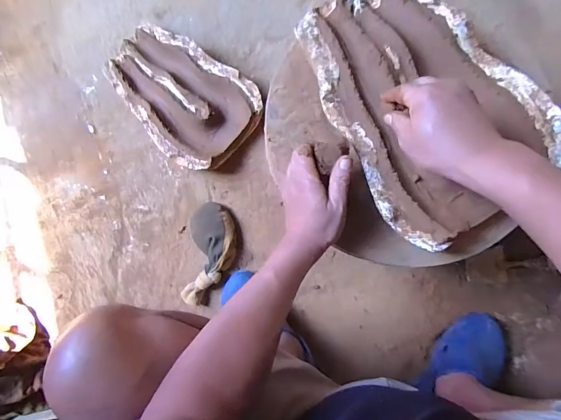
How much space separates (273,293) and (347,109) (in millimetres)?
263

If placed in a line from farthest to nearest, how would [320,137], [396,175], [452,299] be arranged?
[452,299]
[320,137]
[396,175]

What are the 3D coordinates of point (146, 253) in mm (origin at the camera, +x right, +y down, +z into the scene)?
(-303, 98, 769)

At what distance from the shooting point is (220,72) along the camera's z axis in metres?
0.748

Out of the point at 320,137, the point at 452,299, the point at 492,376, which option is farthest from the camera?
the point at 452,299

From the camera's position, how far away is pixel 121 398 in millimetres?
336

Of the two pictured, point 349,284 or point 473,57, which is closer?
point 473,57

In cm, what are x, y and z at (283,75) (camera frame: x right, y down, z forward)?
(0.4, -20.0, 52.9)

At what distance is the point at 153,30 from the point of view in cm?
76.9

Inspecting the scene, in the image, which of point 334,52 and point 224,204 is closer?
point 334,52

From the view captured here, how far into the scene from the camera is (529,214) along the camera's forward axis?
1.099 ft

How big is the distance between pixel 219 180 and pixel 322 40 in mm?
407

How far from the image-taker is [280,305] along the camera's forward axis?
0.401m

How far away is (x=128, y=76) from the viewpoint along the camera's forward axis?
754mm

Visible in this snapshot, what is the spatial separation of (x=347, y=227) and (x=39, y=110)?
773mm

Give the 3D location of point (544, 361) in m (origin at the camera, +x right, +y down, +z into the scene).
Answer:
(0.497, 0.289, 0.730)

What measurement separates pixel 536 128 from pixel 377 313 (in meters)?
0.467

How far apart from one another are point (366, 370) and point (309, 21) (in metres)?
0.673

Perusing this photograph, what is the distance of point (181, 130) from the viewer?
2.435ft

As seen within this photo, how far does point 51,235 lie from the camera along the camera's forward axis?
2.484 ft

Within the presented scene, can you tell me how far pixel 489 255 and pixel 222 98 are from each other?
0.647 metres

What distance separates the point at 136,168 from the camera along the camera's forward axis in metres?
0.787

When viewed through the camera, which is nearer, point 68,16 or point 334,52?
point 334,52
